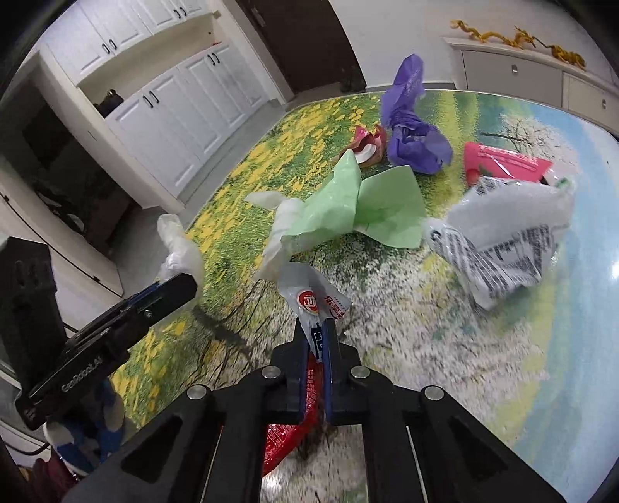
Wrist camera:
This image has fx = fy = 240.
Give me the range from the camera to the flower-print table at (445, 348).
[A] 56 mm [B] 106 mm [C] 29 mm
=> B
Work out how far the thin white-and-red snack wrapper at (315, 306) is from the camera's viewpoint.
[A] 78 mm [B] 120 mm
=> B
Compute the depth difference, the spot at pixel (185, 222) minus the spot at pixel (359, 153).
[A] 1243 mm [B] 719 mm
=> A
